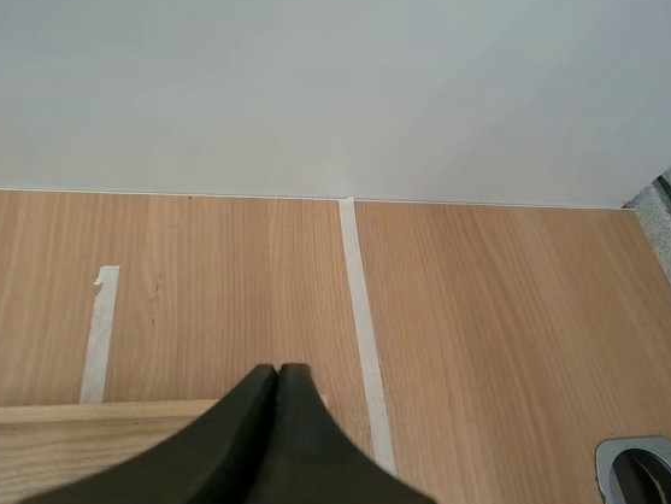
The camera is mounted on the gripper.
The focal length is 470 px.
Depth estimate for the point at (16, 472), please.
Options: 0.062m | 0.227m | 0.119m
0.227m
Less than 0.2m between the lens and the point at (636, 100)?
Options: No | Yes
No
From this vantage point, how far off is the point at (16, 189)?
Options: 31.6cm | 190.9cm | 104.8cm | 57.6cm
31.6cm
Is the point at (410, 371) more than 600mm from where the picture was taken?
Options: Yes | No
No
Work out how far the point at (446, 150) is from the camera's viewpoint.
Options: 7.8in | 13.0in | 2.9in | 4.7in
13.0in
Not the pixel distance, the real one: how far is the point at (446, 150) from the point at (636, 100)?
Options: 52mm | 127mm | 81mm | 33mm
127mm
